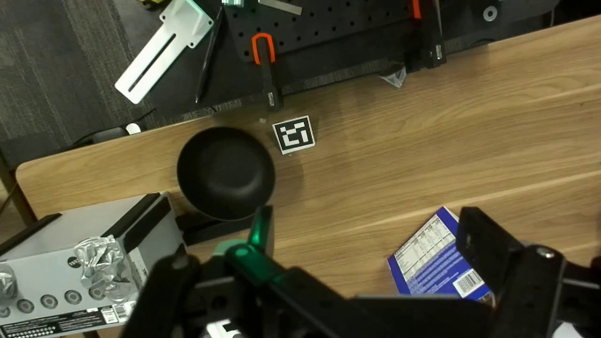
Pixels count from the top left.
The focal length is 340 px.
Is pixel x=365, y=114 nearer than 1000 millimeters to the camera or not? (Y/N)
Y

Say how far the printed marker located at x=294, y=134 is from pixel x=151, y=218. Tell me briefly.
Looks like 288 millimeters.

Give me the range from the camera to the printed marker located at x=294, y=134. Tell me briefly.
It's 630 millimeters away.

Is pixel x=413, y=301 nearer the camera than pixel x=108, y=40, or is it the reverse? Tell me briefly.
Pixel x=413, y=301, by the look of it.

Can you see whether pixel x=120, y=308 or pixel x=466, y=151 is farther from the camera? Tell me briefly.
Pixel x=466, y=151 is further.

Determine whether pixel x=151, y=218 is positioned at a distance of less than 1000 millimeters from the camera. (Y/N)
Y

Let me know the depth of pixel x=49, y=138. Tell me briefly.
Maybe 1433 millimeters.

